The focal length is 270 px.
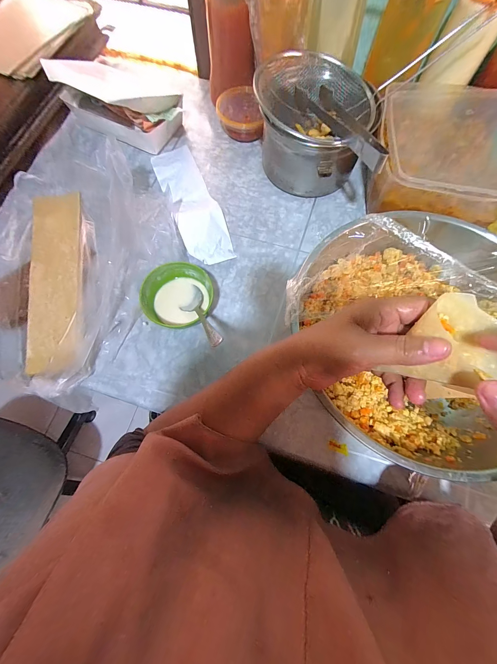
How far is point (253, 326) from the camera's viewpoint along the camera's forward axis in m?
0.383

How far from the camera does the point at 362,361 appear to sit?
0.187 m

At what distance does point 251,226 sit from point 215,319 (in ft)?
0.549

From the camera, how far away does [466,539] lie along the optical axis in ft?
0.686

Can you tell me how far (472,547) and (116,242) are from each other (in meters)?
0.496

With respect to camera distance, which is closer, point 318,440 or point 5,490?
point 318,440

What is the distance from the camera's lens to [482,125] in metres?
0.399

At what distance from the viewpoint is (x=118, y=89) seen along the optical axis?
17.16 inches

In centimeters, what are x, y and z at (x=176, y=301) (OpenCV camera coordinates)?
(-10.0, -4.3, 37.3)

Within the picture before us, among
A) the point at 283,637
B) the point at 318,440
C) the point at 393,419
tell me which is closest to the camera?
the point at 283,637

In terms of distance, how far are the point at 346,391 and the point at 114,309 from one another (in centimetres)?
32.9

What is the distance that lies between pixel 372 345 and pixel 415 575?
18.2 centimetres

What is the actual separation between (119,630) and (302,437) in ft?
0.805

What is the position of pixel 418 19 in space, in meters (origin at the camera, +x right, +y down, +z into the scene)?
(0.220, -0.403, 0.346)

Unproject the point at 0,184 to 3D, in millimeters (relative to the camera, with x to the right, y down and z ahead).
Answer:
(-392, -233, 424)

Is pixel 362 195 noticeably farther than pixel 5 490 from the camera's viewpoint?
No

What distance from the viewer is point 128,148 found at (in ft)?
1.572

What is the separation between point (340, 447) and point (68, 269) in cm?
44.6

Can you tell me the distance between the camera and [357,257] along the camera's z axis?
0.370 m

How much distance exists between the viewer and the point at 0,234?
0.392 meters

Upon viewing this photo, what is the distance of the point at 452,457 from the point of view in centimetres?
26.6

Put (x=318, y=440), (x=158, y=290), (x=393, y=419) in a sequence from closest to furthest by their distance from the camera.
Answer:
(x=393, y=419) < (x=318, y=440) < (x=158, y=290)

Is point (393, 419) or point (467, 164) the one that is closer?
point (393, 419)
